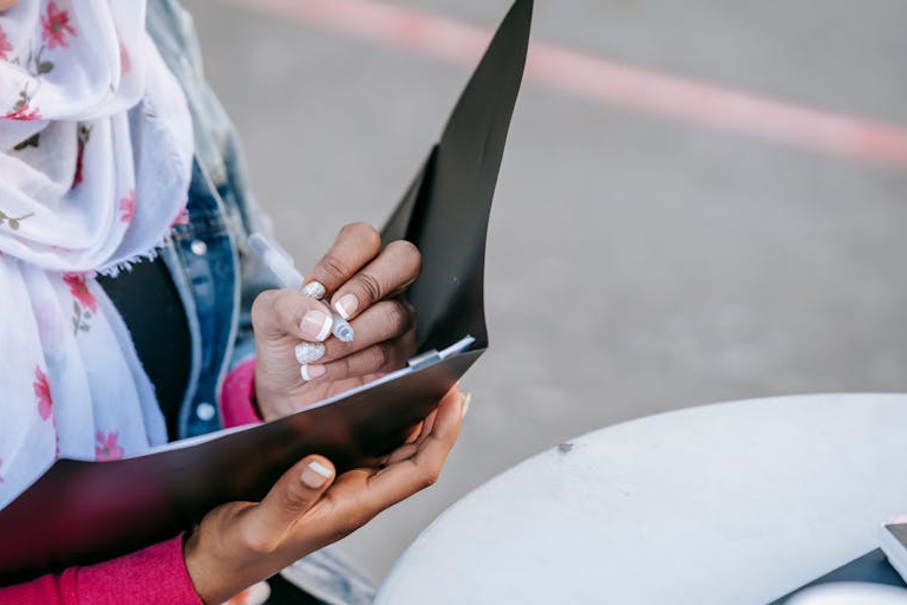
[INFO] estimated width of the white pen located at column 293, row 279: 1.0 centimeters
